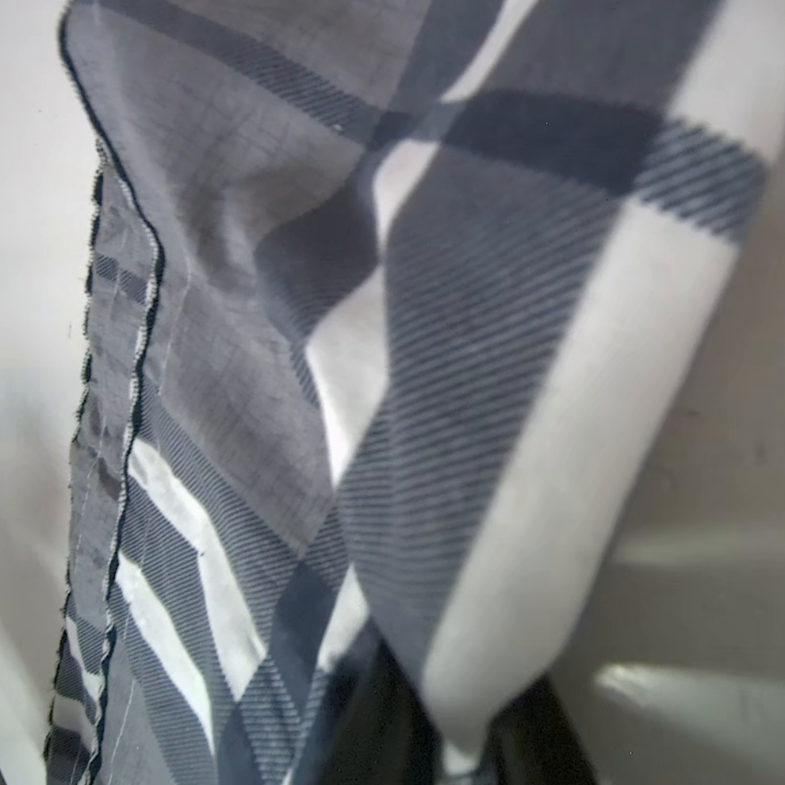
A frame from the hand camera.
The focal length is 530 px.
(1) alignment move for the cloth @ (439, 104)? Report lengths in inches.
Solution: left by 0.0 inches, then up by 3.3 inches
(2) how far in front of the tool tip is the cloth @ (439, 104), along the approach
Report lengths in inches.
Solution: 0.8 inches
